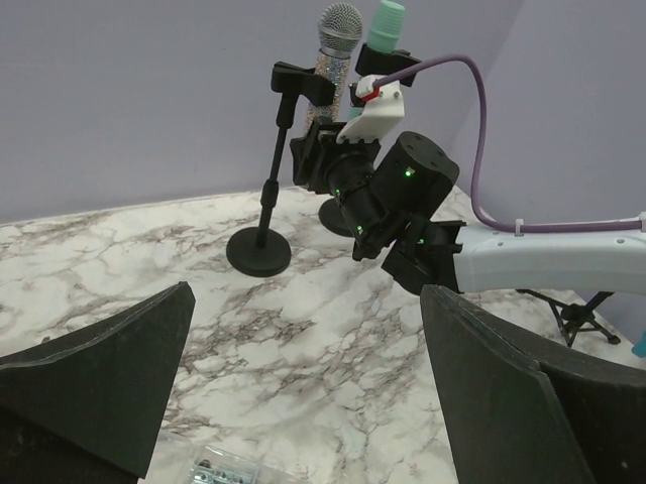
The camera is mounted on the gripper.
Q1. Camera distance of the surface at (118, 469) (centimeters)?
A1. 10 cm

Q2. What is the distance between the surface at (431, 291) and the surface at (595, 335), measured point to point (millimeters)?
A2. 762 mm

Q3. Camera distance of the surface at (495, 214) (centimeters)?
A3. 98 cm

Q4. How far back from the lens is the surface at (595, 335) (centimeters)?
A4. 72 cm

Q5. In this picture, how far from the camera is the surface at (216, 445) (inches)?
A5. 18 in

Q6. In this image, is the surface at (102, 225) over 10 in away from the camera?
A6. Yes

